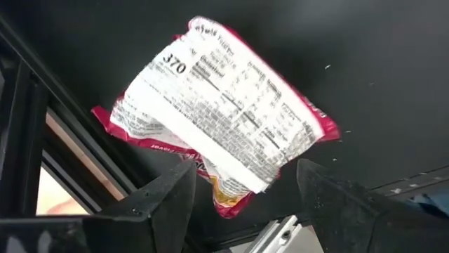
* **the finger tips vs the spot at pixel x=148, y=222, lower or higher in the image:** higher
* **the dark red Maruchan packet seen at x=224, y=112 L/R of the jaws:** left
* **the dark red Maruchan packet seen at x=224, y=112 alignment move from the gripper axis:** left 0.011 m, up 0.026 m
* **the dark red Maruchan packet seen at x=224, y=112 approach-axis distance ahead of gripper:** 0.007 m
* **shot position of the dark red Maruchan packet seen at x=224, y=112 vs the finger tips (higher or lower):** higher
